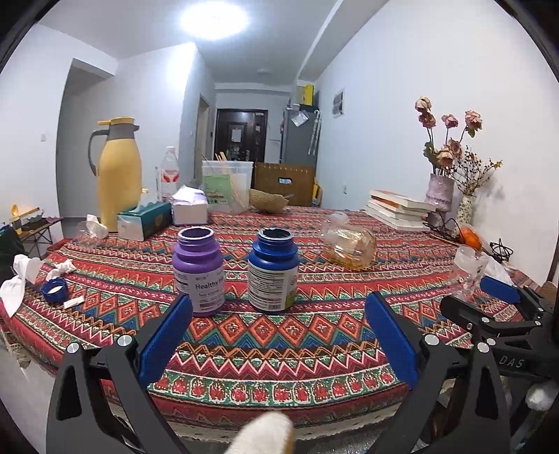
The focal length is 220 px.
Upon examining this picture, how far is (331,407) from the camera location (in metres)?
0.140

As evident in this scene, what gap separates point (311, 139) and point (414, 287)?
10.401ft

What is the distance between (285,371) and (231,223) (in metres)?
0.479

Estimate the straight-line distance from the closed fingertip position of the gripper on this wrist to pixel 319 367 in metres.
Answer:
0.117

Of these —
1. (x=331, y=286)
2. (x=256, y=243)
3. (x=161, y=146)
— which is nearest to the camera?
(x=256, y=243)

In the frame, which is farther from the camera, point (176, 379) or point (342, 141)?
point (342, 141)

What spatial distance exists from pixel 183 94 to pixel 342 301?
10.017 ft

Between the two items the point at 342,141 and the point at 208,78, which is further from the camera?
the point at 208,78

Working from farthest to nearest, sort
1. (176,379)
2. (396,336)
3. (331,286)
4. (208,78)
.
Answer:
(208,78) > (331,286) > (176,379) > (396,336)

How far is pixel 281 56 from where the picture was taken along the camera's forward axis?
99.71 inches

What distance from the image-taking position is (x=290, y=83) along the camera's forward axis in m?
3.739

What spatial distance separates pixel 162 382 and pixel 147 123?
10.322ft

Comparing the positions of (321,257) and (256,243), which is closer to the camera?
(256,243)

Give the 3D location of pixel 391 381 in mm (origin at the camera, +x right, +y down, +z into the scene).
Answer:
(114, 147, 155)

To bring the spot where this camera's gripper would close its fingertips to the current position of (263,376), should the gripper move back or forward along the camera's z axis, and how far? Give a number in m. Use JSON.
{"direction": "forward", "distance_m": 0.038}

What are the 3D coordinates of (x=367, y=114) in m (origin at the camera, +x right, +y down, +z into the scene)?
(0.794, -1.060, 1.562)

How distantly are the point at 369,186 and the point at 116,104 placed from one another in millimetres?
3464

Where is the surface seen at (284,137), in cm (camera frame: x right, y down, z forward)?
(11.2, -149.7, 306.7)

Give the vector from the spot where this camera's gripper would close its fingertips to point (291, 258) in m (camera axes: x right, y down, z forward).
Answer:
(0.016, -0.008, 0.118)

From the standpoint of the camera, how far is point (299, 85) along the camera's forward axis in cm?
320.3

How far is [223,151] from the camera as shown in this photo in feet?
15.119

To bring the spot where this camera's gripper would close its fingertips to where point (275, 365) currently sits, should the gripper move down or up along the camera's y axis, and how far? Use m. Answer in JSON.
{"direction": "down", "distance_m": 0.093}

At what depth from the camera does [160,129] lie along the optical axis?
7.595 ft

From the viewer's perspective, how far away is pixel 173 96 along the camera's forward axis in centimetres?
218.6

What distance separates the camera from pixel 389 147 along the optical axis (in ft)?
4.316

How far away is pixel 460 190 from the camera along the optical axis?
67.8 centimetres

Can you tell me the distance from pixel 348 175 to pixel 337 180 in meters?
0.327
